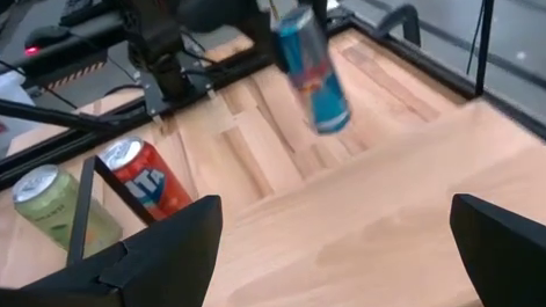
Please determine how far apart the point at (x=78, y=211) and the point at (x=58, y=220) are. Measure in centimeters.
My estimate is 19.3 centimeters.
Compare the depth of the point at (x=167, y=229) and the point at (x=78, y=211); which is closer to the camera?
The point at (x=167, y=229), I think.
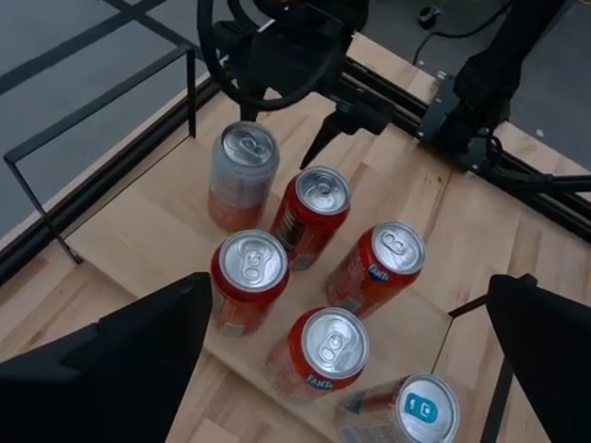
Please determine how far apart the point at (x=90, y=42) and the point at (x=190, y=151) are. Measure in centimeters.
My estimate is 161.4 centimeters.
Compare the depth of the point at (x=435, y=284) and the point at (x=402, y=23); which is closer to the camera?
The point at (x=435, y=284), I think.
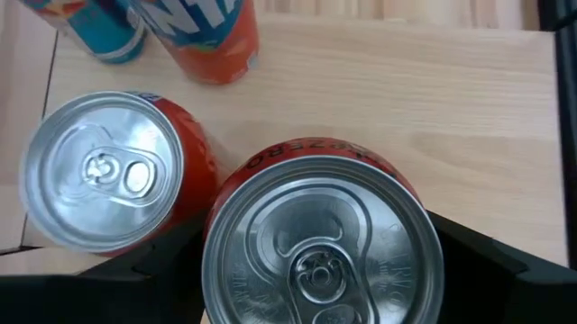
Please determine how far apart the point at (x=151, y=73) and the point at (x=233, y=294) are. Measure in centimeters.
My estimate is 21.1 centimeters.
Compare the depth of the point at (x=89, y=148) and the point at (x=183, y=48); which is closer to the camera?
The point at (x=89, y=148), I think.
